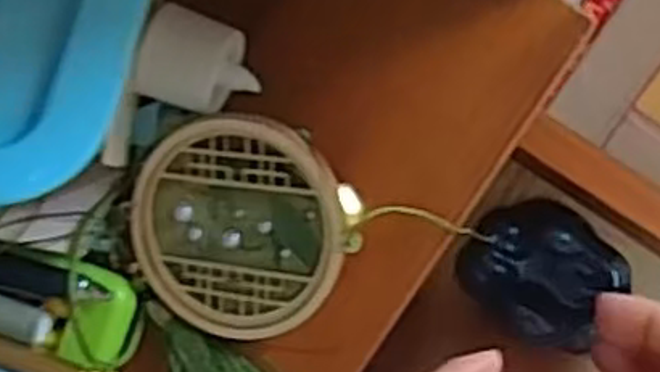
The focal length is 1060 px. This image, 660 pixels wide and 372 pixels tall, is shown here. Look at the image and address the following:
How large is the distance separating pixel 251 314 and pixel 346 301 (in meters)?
0.036

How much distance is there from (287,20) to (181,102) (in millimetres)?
54

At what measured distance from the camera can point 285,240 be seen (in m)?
0.384

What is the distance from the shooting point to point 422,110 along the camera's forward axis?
0.399m

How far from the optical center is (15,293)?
0.396 m

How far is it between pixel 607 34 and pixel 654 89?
0.047 m

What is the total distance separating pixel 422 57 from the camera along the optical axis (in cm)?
39.8

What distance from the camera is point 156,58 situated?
38.4 cm

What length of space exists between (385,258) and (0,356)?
144 millimetres

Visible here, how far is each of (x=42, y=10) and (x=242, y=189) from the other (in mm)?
151

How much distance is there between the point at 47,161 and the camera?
0.242 metres

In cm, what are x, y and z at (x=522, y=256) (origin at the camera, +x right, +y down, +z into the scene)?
(9.9, 3.6, 54.5)

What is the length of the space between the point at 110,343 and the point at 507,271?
22.4 centimetres

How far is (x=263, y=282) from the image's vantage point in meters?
0.389

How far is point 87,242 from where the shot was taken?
15.13 inches

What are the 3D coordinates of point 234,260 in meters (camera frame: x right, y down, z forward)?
(-0.035, 0.027, 0.391)

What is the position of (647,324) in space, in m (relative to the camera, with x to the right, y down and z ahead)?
(0.117, 0.051, 0.392)

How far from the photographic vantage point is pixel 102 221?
0.396 metres
